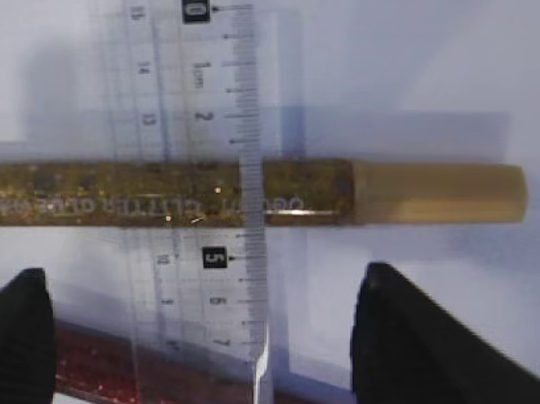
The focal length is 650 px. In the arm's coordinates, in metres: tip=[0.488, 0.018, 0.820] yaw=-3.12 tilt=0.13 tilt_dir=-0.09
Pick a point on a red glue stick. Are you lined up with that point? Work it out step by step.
Red glue stick: at (178, 391)
Spot straight below the gripper: (206, 246)
Error right in the picture ≈ -0.006 m
Error up in the picture ≈ -0.037 m
Picture right, in the arm's axes = (cos(yaw), sin(yaw)) = (cos(-3.12), sin(-3.12)) = (-1.000, -0.022)
Picture up, in the arm's axes = (-sin(yaw), cos(yaw)) = (0.022, -1.000)
Move = error right × picture right + error up × picture up = -0.006 × (-1.000, -0.022) + (-0.037) × (0.022, -1.000) = (0.005, 0.037) m
New position = tip + move = (0.488, 0.018) + (0.005, 0.037) = (0.493, 0.055) m
Distance to move = √(0.005² + 0.037²) = 0.037 m
Lined up (within 0.02 m)? 0.037 ≥ 0.02, so no
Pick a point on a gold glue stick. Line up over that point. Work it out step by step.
Gold glue stick: at (178, 193)
Spot straight below the gripper: (206, 246)
Error right in the picture ≈ -0.006 m
Error up in the picture ≈ 0.011 m
Picture right, in the arm's axes = (cos(yaw), sin(yaw)) = (cos(-3.12), sin(-3.12)) = (-1.000, -0.022)
Picture up, in the arm's axes = (-sin(yaw), cos(yaw)) = (0.022, -1.000)
Move = error right × picture right + error up × picture up = -0.006 × (-1.000, -0.022) + 0.011 × (0.022, -1.000) = (0.006, -0.011) m
New position = tip + move = (0.488, 0.018) + (0.006, -0.011) = (0.494, 0.007) m
Distance to move = √(0.006² + (-0.011)²) = 0.013 m
Lined up already (within 0.02 m)? 0.013 < 0.02, so yes
